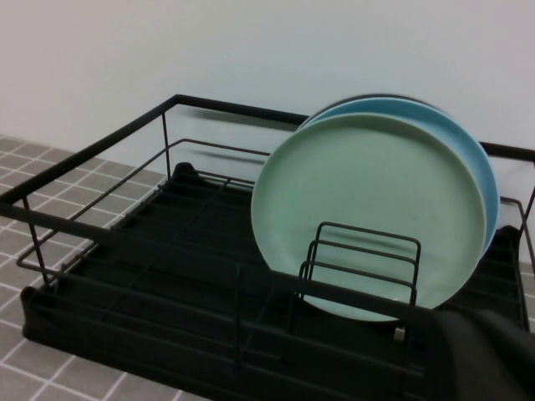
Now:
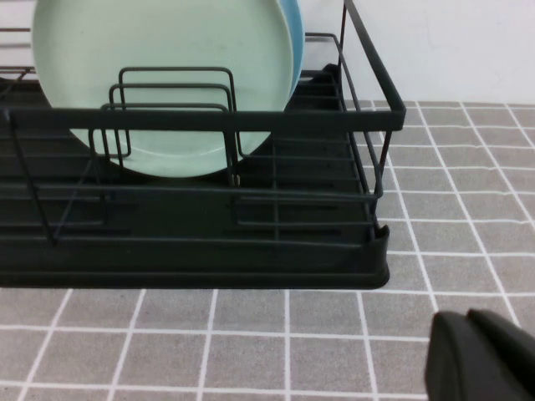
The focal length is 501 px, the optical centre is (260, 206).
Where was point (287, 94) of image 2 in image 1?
[471, 268]
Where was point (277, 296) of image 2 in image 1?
out of view
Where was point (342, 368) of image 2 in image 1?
out of view
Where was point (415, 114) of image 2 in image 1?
out of view
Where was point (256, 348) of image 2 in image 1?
out of view
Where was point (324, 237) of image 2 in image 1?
out of view
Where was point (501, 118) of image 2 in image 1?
out of view
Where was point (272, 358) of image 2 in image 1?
out of view
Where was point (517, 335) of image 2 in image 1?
on the gripper
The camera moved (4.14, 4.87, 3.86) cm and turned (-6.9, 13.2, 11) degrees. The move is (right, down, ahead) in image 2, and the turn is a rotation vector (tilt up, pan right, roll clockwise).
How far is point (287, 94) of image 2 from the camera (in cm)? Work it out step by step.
In image 1: (471, 268)
Lens distortion: small
Without the rotation = (471, 268) rotated by (6.9, -13.2, -11) degrees = (347, 178)
Shift in y = 178 − 94 = 84 px
Pixels from centre = 178 − 206 = -28 px
Depth = (focal length × move down − pixels from centre × move ahead) ÷ shift = (501 × 4.87 − (-28) × 3.86) ÷ 84 = (2439.87 − (-108.08)) ÷ 84 = 2547.95 ÷ 84 = 30.3 cm
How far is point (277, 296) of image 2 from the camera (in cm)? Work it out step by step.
In image 1: out of view, so can't triangulate
Depth by eye ≈ 27.3 cm
